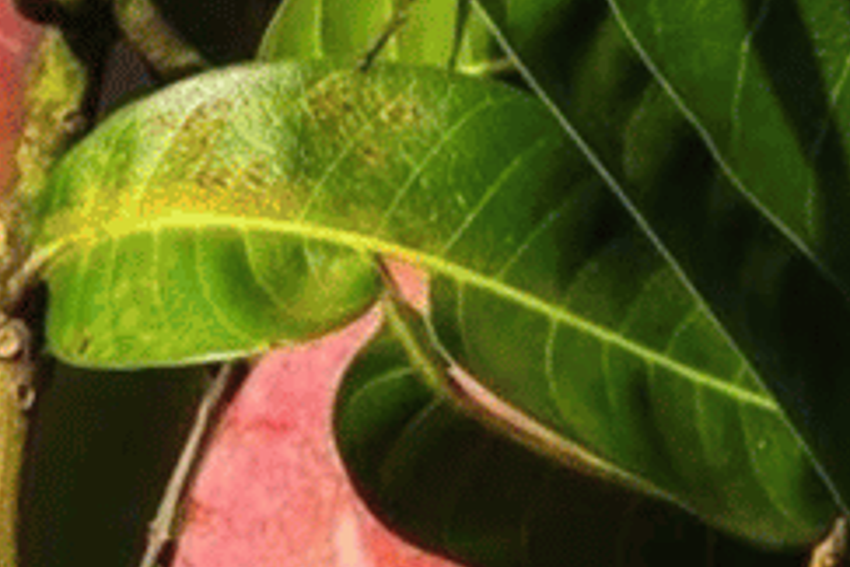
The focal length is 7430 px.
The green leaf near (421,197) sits 81.7 cm from the camera.
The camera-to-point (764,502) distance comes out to 82.0 cm.
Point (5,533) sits 83.6 cm from the camera.
